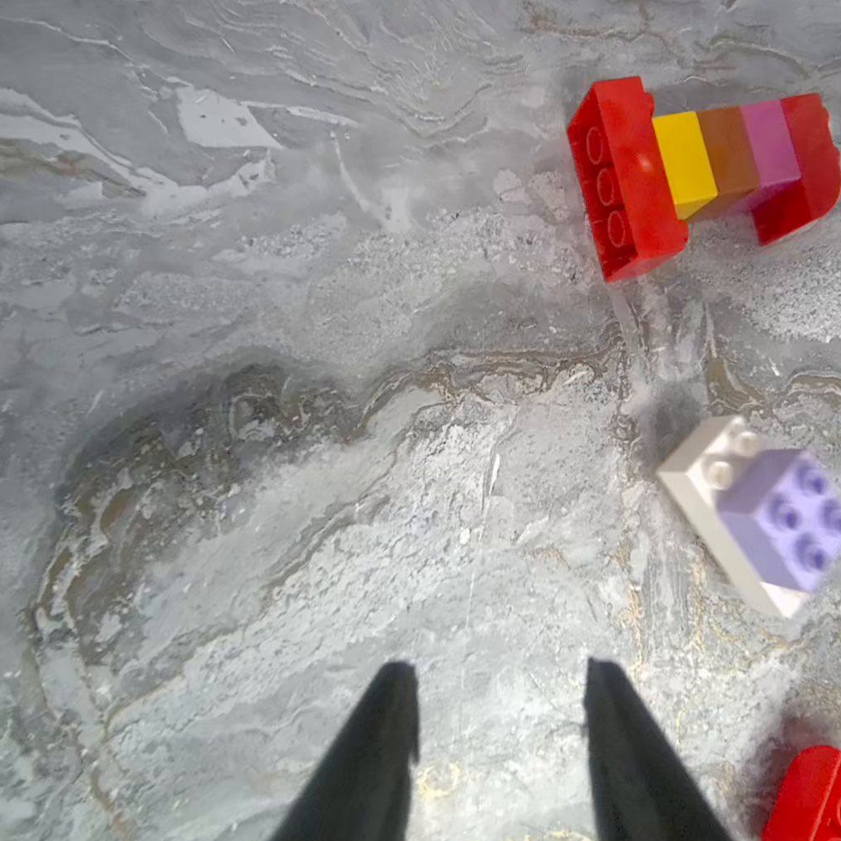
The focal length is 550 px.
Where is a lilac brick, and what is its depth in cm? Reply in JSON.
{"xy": [788, 520], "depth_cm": 18.6}
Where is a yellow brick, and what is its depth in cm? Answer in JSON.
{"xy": [678, 132], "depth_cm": 20.5}
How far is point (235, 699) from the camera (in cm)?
18.3
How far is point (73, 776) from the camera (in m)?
0.172
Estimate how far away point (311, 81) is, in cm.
20.8
